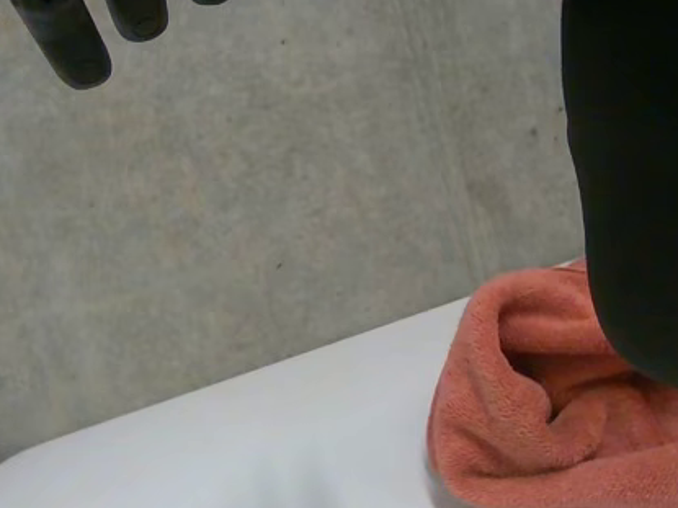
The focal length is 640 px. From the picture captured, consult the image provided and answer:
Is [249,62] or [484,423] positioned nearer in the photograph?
[484,423]

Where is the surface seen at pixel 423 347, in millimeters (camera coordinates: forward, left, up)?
(628, -83, -91)

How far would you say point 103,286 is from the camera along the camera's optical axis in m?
0.661

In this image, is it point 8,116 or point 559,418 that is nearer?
point 559,418

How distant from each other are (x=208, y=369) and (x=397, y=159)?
30.5cm

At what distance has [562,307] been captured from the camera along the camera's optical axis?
35.6cm

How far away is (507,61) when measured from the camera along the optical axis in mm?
684

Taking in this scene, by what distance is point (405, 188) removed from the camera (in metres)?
0.692

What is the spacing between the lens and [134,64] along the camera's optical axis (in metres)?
0.625

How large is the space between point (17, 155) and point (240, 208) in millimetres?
224

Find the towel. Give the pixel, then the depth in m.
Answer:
[631, 438], 0.338 m

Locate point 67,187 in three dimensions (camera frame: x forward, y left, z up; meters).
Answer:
(0.637, 0.271, 0.067)

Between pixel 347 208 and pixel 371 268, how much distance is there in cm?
7.2

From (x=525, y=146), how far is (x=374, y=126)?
0.171 meters

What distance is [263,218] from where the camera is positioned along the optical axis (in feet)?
2.210

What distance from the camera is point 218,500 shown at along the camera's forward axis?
473 mm

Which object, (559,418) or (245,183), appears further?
(245,183)

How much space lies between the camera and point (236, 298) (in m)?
0.685
